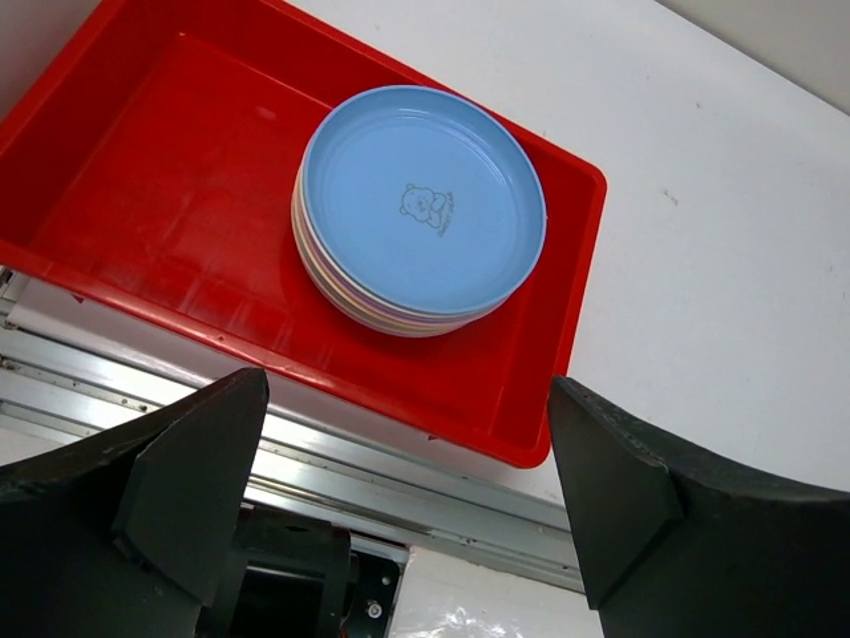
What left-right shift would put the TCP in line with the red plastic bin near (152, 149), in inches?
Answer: 8.9 inches to the left or so.
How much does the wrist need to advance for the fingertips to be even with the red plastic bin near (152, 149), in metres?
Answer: The red plastic bin near (152, 149) is 0.305 metres ahead.
